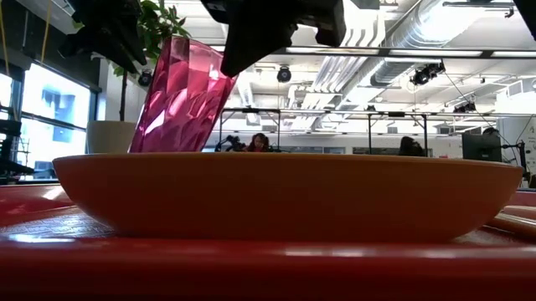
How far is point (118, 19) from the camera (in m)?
0.396
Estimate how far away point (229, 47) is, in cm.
29.0
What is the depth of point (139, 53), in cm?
43.0
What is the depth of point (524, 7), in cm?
37.5
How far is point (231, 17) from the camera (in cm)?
29.4
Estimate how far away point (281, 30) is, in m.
0.289
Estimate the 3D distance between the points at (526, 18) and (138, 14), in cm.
56.1
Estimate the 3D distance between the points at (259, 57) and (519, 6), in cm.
38.0
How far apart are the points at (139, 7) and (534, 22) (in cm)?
59.4
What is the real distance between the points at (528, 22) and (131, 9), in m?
0.570
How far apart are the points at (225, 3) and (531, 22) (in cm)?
41.7
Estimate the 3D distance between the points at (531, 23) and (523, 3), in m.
0.029
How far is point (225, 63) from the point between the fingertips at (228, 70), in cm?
0.7
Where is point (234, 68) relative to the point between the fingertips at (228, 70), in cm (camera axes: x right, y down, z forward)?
0.7, -0.1, -0.1
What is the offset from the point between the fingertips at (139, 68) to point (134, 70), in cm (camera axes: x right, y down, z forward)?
-1.0, 0.3, 0.3
